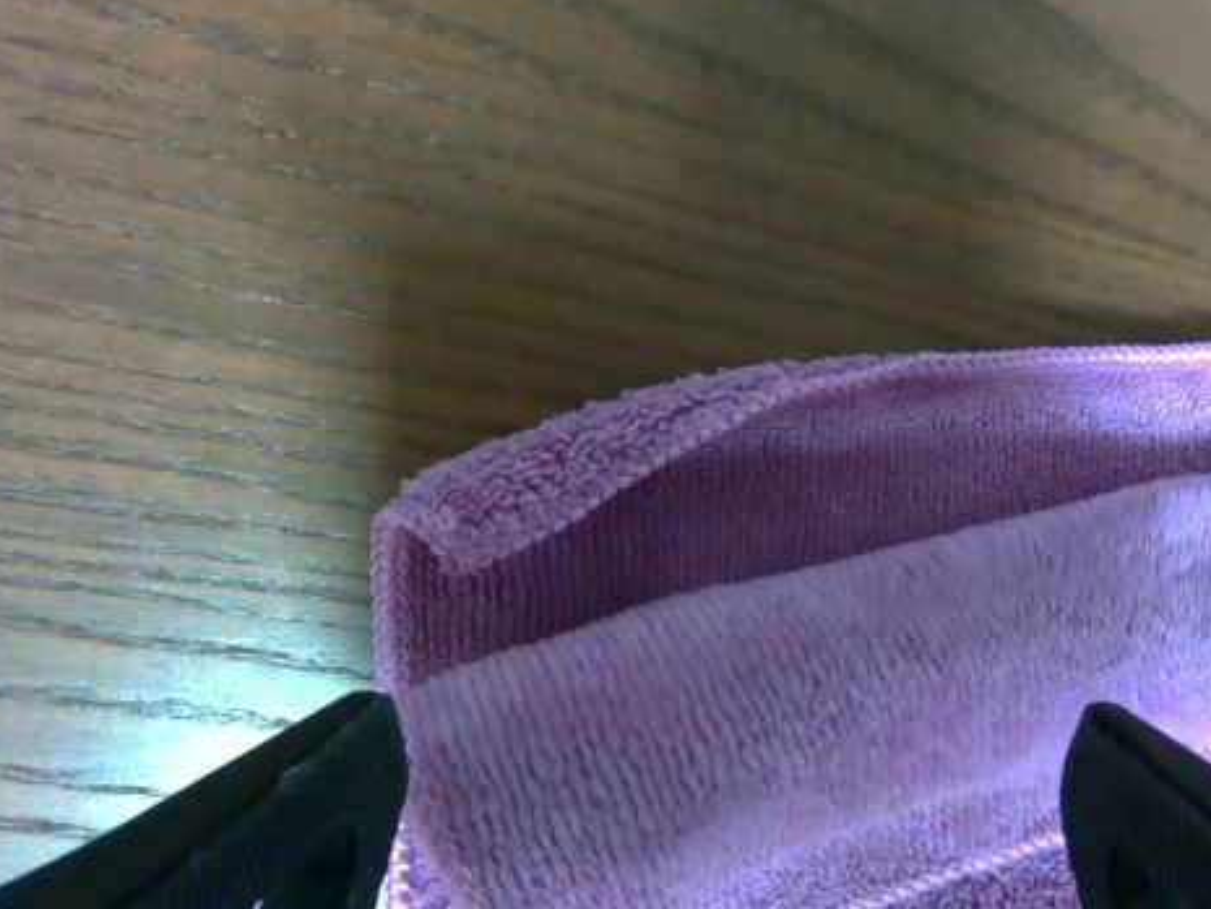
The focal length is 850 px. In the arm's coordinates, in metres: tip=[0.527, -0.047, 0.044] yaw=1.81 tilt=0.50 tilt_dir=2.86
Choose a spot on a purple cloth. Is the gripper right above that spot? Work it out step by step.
Purple cloth: at (769, 597)
Going straight down, the gripper lands at: (677, 681)
Error right in the picture ≈ 0.015 m
Error up in the picture ≈ 0.011 m
Picture right, in the arm's axes = (cos(yaw), sin(yaw)) = (cos(1.81), sin(1.81)) = (-0.237, 0.972)
Picture up, in the arm's axes = (-sin(yaw), cos(yaw)) = (-0.972, -0.237)
Move = error right × picture right + error up × picture up = 0.015 × (-0.237, 0.972) + 0.011 × (-0.972, -0.237) = (-0.014, 0.012) m
New position = tip + move = (0.527, -0.047) + (-0.014, 0.012) = (0.513, -0.035) m
Distance to move = √((-0.014)² + 0.012²) = 0.018 m
Lined up (within 0.02 m)? 0.018 < 0.02, so yes
